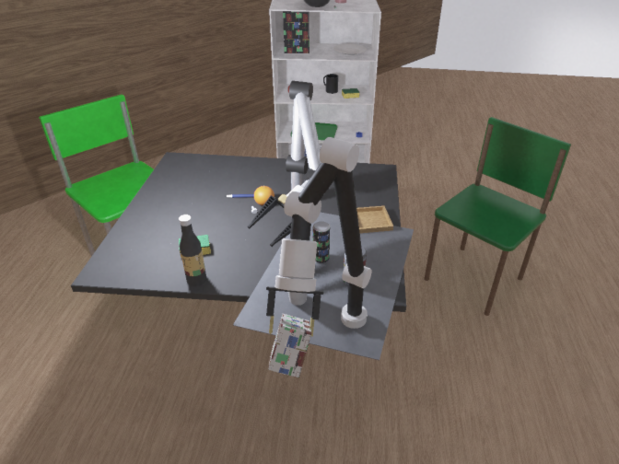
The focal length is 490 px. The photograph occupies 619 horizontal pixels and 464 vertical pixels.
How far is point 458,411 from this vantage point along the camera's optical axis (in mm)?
2069

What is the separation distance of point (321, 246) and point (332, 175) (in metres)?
0.592

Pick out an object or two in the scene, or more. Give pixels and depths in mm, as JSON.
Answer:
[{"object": "box", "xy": [290, 345], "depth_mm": 954}, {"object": "tray", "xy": [374, 219], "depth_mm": 1770}, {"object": "bottle", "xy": [192, 253], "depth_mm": 1435}, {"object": "can", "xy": [321, 241], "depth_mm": 1526}]

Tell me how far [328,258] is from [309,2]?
160.4 cm

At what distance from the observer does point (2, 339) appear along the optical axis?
2438 mm

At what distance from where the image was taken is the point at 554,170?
7.555 feet

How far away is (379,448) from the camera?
194.8cm

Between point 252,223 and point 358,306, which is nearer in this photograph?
point 358,306

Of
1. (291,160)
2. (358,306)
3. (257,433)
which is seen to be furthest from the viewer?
(257,433)

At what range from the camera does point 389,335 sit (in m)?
2.413

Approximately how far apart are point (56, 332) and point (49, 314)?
0.489 ft

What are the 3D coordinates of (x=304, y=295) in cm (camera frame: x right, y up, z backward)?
(-1.4, -18.1, -141.5)

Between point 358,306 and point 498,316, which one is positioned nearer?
point 358,306

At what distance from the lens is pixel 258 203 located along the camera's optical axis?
1.828 meters

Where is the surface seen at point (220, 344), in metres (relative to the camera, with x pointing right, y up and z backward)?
(-0.423, -0.540, -2.387)

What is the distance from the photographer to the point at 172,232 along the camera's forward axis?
1.725 metres

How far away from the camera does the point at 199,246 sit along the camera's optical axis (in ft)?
4.735

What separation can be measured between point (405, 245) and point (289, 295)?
46.8cm
